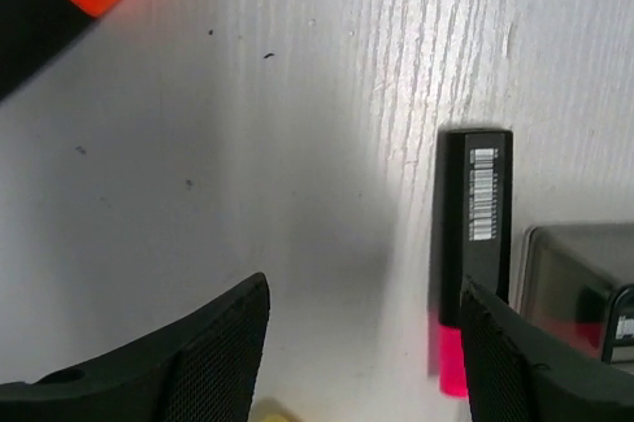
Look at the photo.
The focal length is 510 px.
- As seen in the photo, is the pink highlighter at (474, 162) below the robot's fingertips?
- no
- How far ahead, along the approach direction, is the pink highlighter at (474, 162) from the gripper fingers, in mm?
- 48 millimetres
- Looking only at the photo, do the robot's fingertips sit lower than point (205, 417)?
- no
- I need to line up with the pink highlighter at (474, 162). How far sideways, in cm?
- 3.7 centimetres to the right
